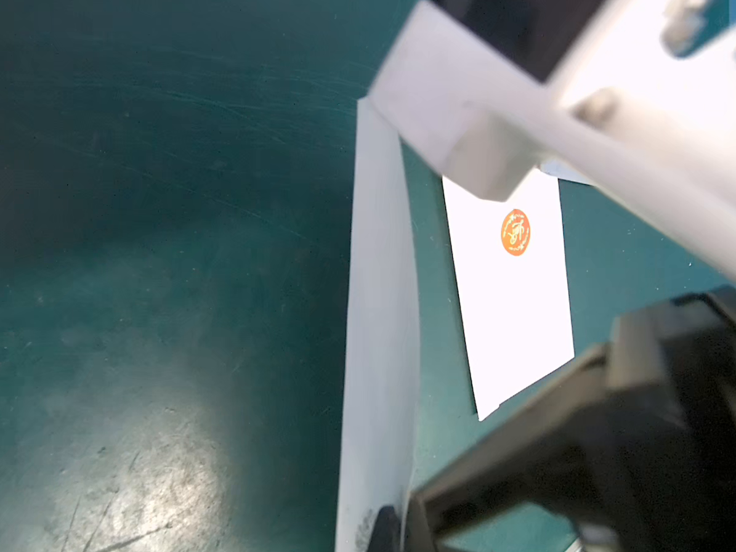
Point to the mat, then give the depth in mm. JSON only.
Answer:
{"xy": [150, 488], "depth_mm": 185}

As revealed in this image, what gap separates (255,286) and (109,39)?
0.345 ft

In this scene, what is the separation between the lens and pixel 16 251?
0.157 m

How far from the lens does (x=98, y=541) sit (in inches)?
7.02

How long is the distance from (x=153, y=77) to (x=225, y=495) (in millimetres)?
173

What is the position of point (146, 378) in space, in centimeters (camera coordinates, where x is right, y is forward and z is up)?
(-9.0, 18.1, -4.0)

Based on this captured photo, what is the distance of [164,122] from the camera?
6.85 inches

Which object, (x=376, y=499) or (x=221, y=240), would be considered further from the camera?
(x=221, y=240)

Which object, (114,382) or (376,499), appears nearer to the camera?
(376,499)

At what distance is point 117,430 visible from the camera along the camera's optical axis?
17.7cm

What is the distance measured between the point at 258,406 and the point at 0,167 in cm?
13.0

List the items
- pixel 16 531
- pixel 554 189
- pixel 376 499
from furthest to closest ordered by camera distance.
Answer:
pixel 554 189
pixel 16 531
pixel 376 499

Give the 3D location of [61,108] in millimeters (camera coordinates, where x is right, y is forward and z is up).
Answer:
(-110, 159, 57)

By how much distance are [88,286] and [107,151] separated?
0.049m

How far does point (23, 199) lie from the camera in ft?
0.514

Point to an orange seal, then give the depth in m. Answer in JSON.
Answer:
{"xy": [515, 232], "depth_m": 0.275}

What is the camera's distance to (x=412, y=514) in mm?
86

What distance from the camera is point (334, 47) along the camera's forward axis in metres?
0.204

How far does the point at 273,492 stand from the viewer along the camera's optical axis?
8.34 inches
